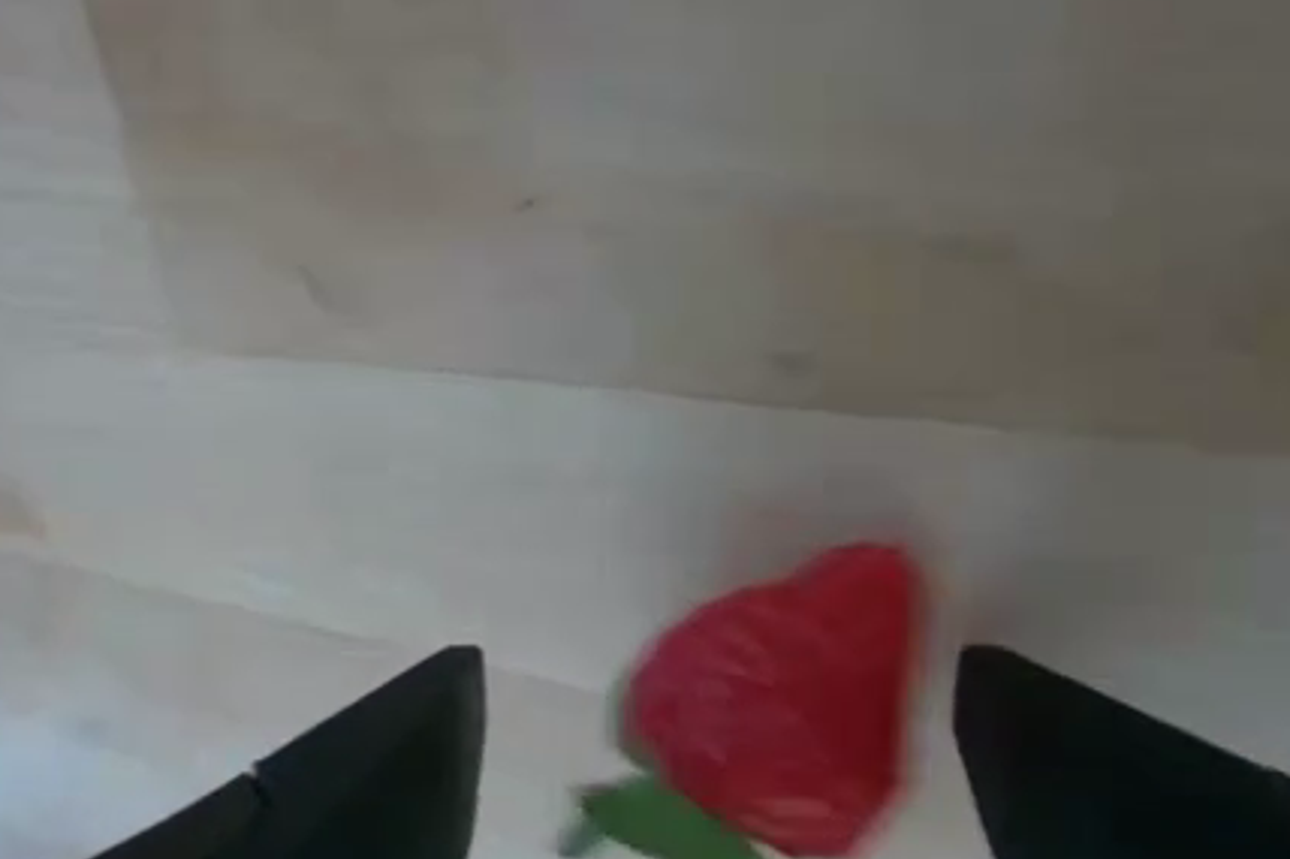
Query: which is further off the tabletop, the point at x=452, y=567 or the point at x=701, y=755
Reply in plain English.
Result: The point at x=701, y=755 is higher.
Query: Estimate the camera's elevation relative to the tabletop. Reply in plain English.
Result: The camera is at 3.8 inches.
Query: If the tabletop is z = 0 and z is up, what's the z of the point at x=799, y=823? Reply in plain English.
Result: Its height is 1.1 inches.
